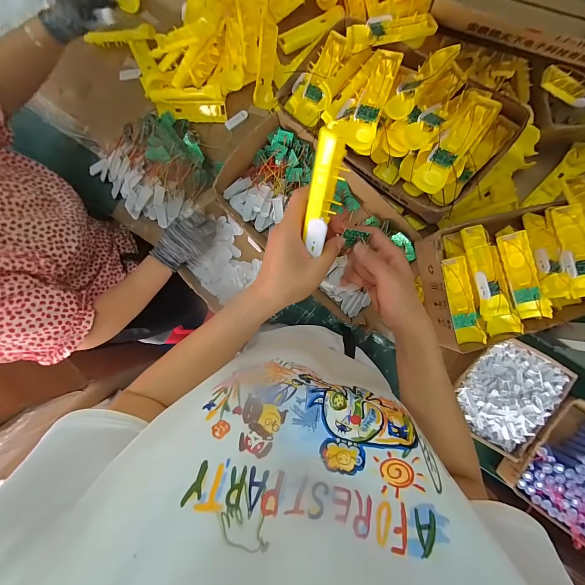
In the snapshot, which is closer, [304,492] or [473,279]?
[304,492]

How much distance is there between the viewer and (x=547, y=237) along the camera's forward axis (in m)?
0.51

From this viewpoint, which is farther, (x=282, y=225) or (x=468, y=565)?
(x=282, y=225)

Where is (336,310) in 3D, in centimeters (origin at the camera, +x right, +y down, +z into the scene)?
(9.4, 3.8, 61.4)

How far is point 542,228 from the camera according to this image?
1.693 ft

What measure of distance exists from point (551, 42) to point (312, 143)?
43.6cm

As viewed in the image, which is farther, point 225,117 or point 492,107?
point 225,117

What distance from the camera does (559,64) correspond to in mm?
536

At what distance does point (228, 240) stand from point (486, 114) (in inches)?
20.50

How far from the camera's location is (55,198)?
57.7 cm

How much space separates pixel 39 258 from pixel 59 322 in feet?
0.37

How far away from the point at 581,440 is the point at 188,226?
88.4 centimetres

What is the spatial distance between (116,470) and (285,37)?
833 mm

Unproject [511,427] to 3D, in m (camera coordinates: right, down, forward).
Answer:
(0.413, 0.255, 0.536)

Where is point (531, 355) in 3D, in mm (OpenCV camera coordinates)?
(462, 122, 548)

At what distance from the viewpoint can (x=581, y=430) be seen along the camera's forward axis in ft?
1.86

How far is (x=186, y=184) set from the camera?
65.1 centimetres

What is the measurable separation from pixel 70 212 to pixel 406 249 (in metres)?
0.69

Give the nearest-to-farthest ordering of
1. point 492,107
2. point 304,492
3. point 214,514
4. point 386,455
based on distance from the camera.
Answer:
1. point 214,514
2. point 304,492
3. point 386,455
4. point 492,107

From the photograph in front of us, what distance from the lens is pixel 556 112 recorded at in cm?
59.7

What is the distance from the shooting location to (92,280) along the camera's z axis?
2.016 feet

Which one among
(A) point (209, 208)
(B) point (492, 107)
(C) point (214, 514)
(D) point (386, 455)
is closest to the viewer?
(C) point (214, 514)

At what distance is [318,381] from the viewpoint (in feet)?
0.98
